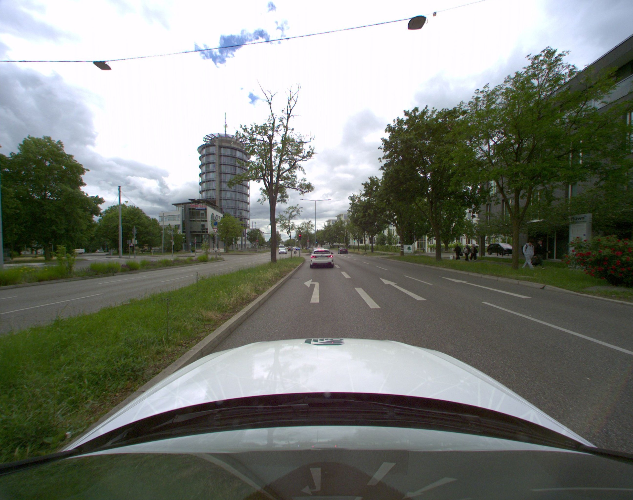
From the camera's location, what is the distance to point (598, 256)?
730cm

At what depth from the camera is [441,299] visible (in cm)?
671

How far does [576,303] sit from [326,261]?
1305 cm

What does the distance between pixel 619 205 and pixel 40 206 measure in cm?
5080

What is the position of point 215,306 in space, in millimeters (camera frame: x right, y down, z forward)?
(-2415, 1308, 5403)

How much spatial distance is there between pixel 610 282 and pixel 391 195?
39.4ft

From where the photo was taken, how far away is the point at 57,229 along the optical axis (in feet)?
88.3

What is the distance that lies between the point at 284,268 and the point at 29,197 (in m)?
32.8

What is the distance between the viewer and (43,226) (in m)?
26.7

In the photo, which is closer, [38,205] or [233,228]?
[38,205]

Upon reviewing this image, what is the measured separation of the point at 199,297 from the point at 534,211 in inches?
783

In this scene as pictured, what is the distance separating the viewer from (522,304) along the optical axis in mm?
5925

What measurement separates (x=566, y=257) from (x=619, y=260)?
4.81 feet

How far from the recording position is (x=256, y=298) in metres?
6.75

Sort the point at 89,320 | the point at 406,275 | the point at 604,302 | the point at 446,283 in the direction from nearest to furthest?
the point at 89,320, the point at 604,302, the point at 446,283, the point at 406,275

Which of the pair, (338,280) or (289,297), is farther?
(338,280)

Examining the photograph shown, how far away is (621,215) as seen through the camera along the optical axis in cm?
1204

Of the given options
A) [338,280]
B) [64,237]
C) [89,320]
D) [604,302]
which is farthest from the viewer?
[64,237]

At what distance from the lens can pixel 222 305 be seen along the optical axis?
561cm

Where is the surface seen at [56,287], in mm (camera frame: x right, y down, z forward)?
(-12174, 1775, 10898)

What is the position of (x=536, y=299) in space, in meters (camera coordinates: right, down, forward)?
(5.83, 1.37, 6.40)

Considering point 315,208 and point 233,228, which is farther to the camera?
point 233,228

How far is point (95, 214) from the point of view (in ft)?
103
